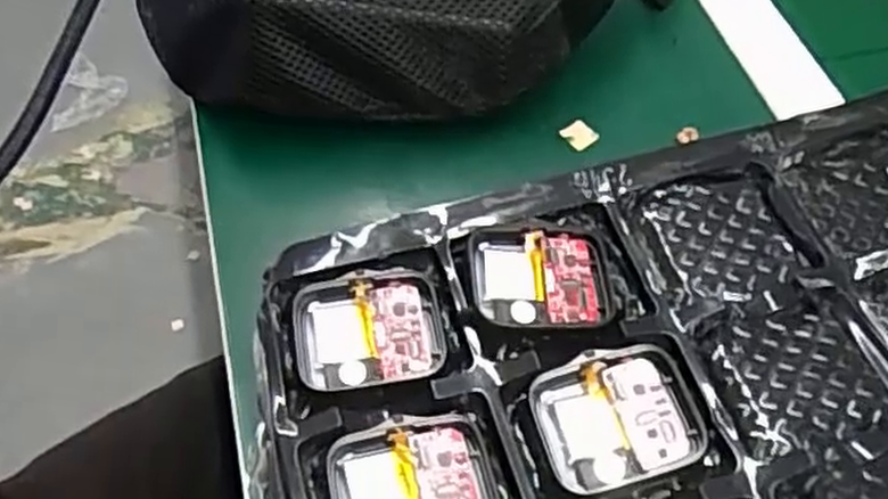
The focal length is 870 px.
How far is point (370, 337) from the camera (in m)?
0.251
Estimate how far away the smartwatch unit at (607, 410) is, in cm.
24.0
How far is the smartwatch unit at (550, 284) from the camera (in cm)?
26.3
